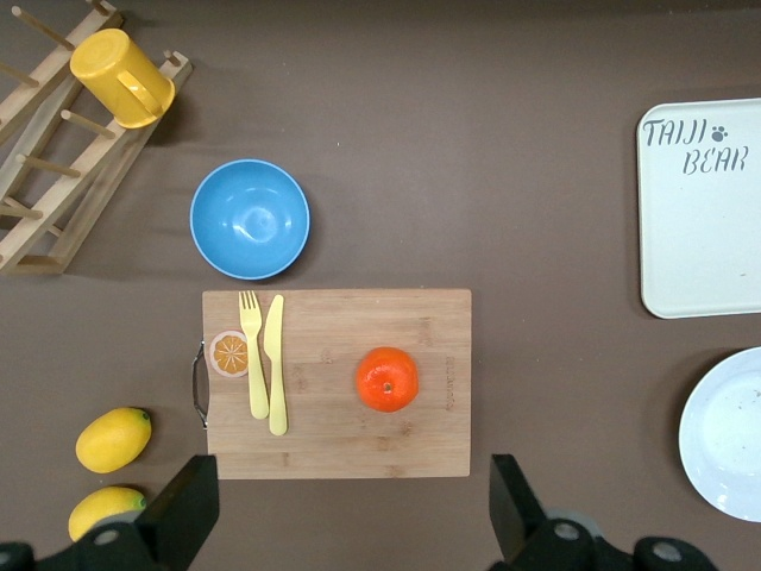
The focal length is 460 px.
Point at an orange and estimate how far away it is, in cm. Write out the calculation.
Location: (387, 371)
Edges: (387, 347), (387, 412)
Apparent span = 412 - 347 = 65 px
True span: about 7.2 cm
Distance from the camera = focal length * true span / apparent span = 460 * 7.2 / 65 = 51.0 cm
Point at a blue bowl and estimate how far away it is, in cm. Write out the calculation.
Location: (250, 208)
Edges: (190, 219), (309, 219)
Apparent span = 309 - 190 = 119 px
True span: about 13.4 cm
Distance from the camera = focal length * true span / apparent span = 460 * 13.4 / 119 = 51.8 cm
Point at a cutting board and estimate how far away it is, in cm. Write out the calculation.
Location: (337, 437)
Edges: (209, 385), (469, 382)
Apparent span = sqrt((469 - 209)^2 + (385 - 382)^2) = 260 px
True span: about 32.2 cm
Distance from the camera = focal length * true span / apparent span = 460 * 32.2 / 260 = 57.0 cm
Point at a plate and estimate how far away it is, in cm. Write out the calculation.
Location: (719, 428)
Edges: (719, 363), (719, 509)
Apparent span = 509 - 363 = 146 px
True span: about 18.5 cm
Distance from the camera = focal length * true span / apparent span = 460 * 18.5 / 146 = 58.3 cm
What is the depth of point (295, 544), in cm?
59.1
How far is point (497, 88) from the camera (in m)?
0.564
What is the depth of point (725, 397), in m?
0.583
